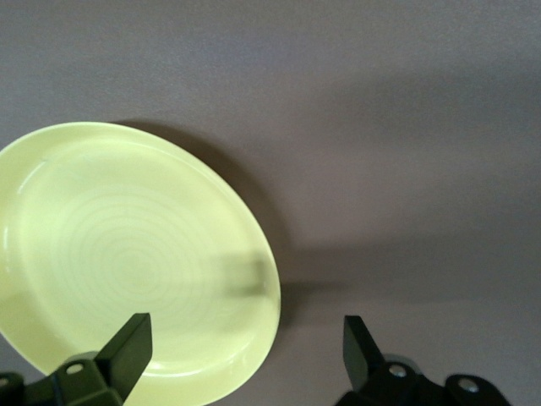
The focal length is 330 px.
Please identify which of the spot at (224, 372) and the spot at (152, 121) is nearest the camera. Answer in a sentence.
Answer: Of the two, the spot at (224, 372) and the spot at (152, 121), the one nearest the camera is the spot at (152, 121).
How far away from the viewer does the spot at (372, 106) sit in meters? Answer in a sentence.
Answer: The z-distance from the camera to the spot at (372, 106) is 0.155 m.
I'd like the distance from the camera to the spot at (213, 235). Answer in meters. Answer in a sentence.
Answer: In camera coordinates, the spot at (213, 235) has a depth of 0.182 m.
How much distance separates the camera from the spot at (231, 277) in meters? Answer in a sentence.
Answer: Relative to the camera, the spot at (231, 277) sits at a depth of 0.189 m.
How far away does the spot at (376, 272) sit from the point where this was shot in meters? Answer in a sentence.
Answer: From the viewpoint of this photo, the spot at (376, 272) is 0.181 m away.
